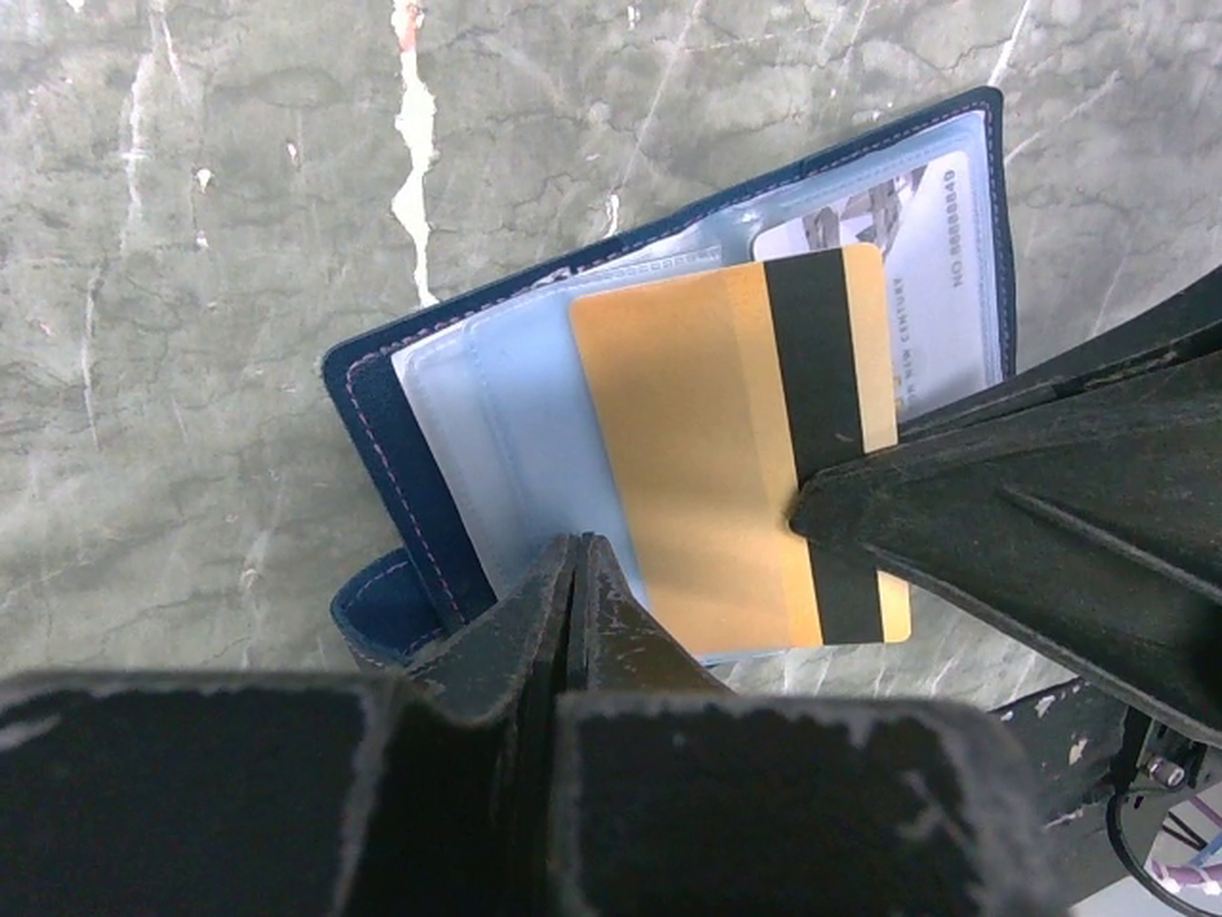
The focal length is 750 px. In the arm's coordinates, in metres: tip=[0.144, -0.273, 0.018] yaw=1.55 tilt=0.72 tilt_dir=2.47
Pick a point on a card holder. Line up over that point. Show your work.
Card holder: at (440, 577)
Going straight down, the gripper lands at: (588, 536)
Gap right in the image ≈ -0.033 m
Gap up in the image ≈ 0.000 m
Image right, in the arm's axes = (cos(yaw), sin(yaw)) = (cos(1.55), sin(1.55)) = (0.021, 1.000)
Image up, in the arm's axes = (-sin(yaw), cos(yaw)) = (-1.000, 0.021)
Move = gap right × image right + gap up × image up = -0.033 × (0.021, 1.000) + 0.000 × (-1.000, 0.021) = (-0.001, -0.033) m
New position = tip + move = (0.144, -0.273) + (-0.001, -0.033) = (0.143, -0.306) m
Distance to move = √((-0.001)² + (-0.033)²) = 0.033 m
Lined up before moving (within 0.02 m)? 0.033 ≥ 0.02, so no
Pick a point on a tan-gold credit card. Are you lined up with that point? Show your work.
Tan-gold credit card: at (739, 381)
Going straight down, the gripper lands at: (588, 536)
Gap right in the image ≈ 0.018 m
Gap up in the image ≈ 0.036 m
Image right, in the arm's axes = (cos(yaw), sin(yaw)) = (cos(1.55), sin(1.55)) = (0.021, 1.000)
Image up, in the arm's axes = (-sin(yaw), cos(yaw)) = (-1.000, 0.021)
Move = gap right × image right + gap up × image up = 0.018 × (0.021, 1.000) + 0.036 × (-1.000, 0.021) = (-0.036, 0.019) m
New position = tip + move = (0.144, -0.273) + (-0.036, 0.019) = (0.108, -0.254) m
Distance to move = √((-0.036)² + 0.019²) = 0.041 m
Lined up (within 0.02 m)? 0.041 ≥ 0.02, so no
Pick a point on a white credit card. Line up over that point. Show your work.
White credit card: at (923, 214)
Going straight down, the gripper lands at: (588, 536)
Gap right in the image ≈ 0.068 m
Gap up in the image ≈ 0.064 m
Image right, in the arm's axes = (cos(yaw), sin(yaw)) = (cos(1.55), sin(1.55)) = (0.021, 1.000)
Image up, in the arm's axes = (-sin(yaw), cos(yaw)) = (-1.000, 0.021)
Move = gap right × image right + gap up × image up = 0.068 × (0.021, 1.000) + 0.064 × (-1.000, 0.021) = (-0.063, 0.069) m
New position = tip + move = (0.144, -0.273) + (-0.063, 0.069) = (0.081, -0.204) m
Distance to move = √((-0.063)² + 0.069²) = 0.093 m
Lined up before moving (within 0.02 m)? 0.093 ≥ 0.02, so no
